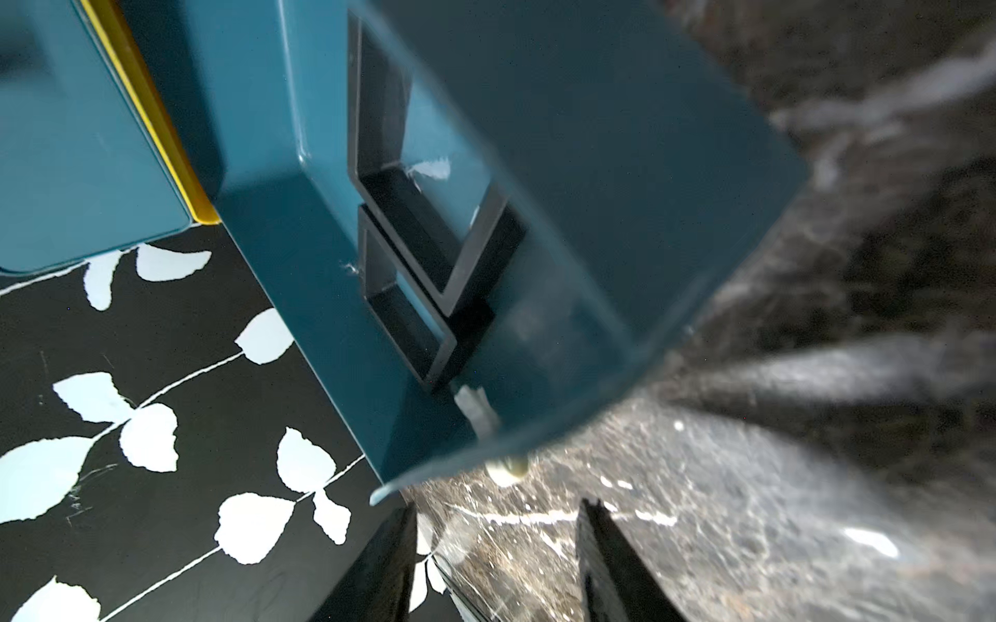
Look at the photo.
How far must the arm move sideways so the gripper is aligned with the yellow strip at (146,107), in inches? Seen from the wrist camera, the yellow strip at (146,107) is offset from the fingertips by 5.6 in to the left.
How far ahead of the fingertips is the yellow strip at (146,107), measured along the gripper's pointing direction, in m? For the fingertips to be even with the yellow strip at (146,107), the arm must advance 0.097 m.
